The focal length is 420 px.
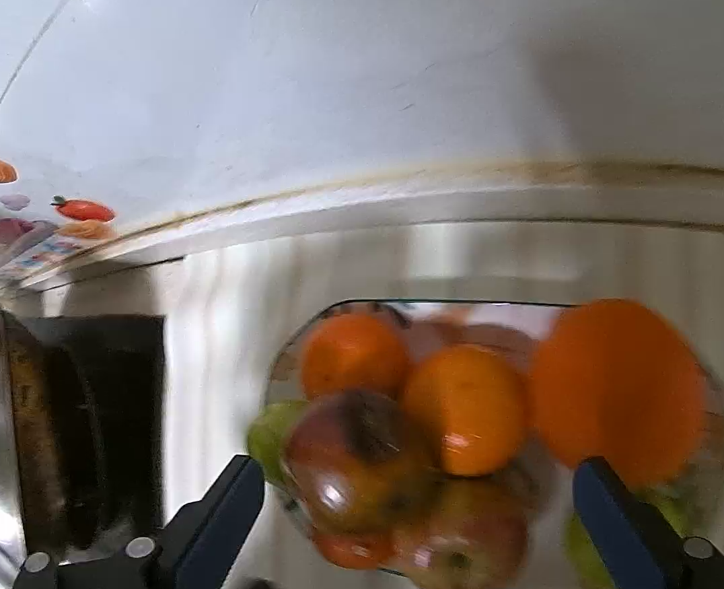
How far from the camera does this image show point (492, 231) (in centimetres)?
24.4

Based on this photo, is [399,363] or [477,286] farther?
[477,286]

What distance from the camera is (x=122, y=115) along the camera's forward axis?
0.550 feet

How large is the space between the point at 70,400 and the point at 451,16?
0.426 meters

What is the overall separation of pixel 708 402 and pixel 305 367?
21.6 cm

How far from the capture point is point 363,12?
113 millimetres

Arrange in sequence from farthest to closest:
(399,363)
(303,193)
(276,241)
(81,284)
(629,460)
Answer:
(81,284)
(276,241)
(303,193)
(399,363)
(629,460)

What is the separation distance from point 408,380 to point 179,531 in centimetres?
14.5

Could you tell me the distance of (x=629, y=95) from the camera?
0.125 meters

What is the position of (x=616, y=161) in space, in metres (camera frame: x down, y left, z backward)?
(-0.071, -0.124, -0.174)

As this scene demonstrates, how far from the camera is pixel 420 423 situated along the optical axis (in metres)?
0.184

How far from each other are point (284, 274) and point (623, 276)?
0.761 feet

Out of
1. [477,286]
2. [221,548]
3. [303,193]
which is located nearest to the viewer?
[221,548]

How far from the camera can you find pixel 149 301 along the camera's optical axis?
1.314ft

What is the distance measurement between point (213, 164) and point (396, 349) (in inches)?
5.95

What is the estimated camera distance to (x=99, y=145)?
0.193m

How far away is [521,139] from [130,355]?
411 millimetres

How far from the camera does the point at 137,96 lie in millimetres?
155

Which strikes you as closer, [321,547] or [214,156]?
[321,547]

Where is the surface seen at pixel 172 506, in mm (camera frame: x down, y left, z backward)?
(196, 191, -336)

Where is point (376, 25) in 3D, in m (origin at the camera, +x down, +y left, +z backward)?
(-0.090, -0.002, -0.118)

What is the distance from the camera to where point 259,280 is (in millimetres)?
323

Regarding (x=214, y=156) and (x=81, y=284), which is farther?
(x=81, y=284)
